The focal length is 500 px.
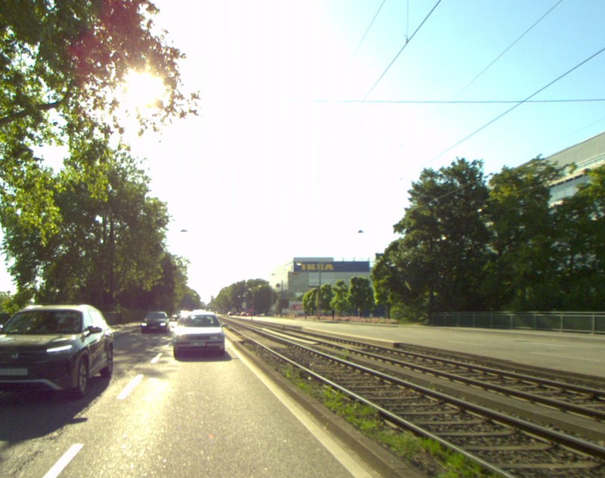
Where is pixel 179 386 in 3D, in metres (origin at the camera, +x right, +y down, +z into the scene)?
(-2.59, 3.10, 9.98)

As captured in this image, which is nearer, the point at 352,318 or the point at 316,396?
the point at 316,396

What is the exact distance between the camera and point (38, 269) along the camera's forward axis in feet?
143

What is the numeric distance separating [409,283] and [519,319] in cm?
1236

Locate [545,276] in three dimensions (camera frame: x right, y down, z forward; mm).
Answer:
(17772, 3296, 43800)

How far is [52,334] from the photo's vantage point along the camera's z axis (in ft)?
31.1

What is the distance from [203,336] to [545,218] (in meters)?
34.6

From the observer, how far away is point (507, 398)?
11246mm

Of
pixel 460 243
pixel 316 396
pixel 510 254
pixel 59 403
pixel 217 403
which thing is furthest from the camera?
pixel 460 243

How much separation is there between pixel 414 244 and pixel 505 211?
7.74 m

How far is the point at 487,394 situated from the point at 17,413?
9720 mm

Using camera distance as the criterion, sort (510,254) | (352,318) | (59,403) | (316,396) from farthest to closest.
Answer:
(352,318)
(510,254)
(316,396)
(59,403)

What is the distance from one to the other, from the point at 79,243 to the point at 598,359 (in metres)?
37.9

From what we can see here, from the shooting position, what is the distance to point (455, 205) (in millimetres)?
51976

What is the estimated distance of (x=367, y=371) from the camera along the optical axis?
1423 centimetres

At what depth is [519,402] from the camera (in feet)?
36.0

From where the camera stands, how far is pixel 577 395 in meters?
11.5

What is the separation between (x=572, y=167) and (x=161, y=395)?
42.0m

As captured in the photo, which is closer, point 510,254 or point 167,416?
point 167,416

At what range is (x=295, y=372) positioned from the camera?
13.3 metres

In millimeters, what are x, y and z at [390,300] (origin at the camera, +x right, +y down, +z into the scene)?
(8909, 7013, 58446)

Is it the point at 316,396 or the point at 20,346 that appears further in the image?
the point at 316,396

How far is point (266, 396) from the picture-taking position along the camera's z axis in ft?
31.3
